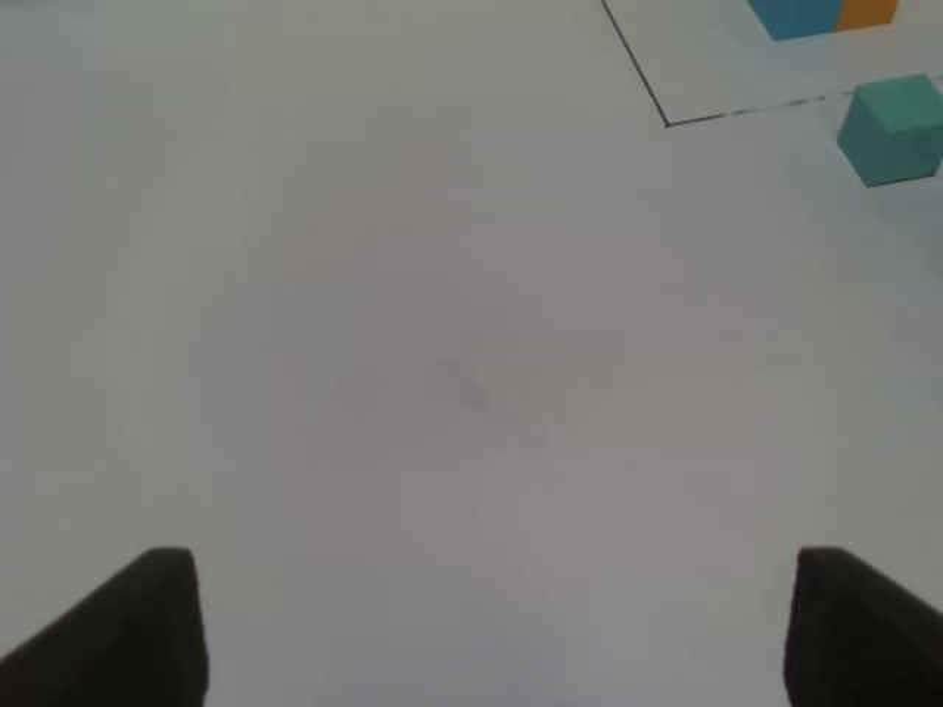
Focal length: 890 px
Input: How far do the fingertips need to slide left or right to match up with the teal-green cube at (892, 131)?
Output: 21.1 cm right
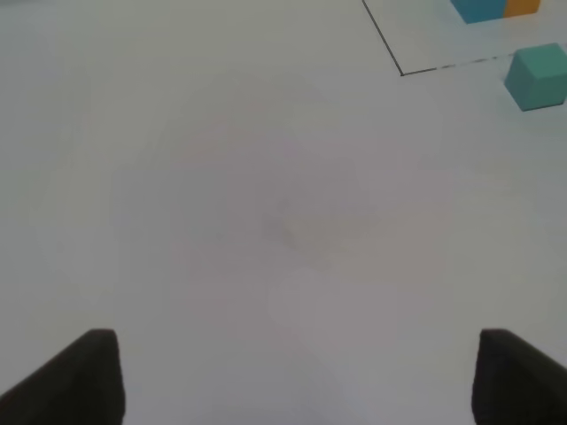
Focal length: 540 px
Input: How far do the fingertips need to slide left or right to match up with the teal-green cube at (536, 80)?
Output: 21.2 cm right
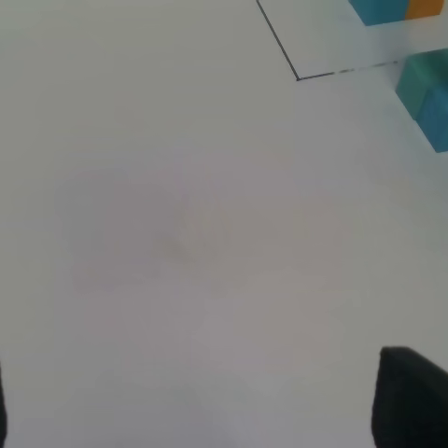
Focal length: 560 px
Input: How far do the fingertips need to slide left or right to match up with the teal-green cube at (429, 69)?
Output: 20.8 cm right
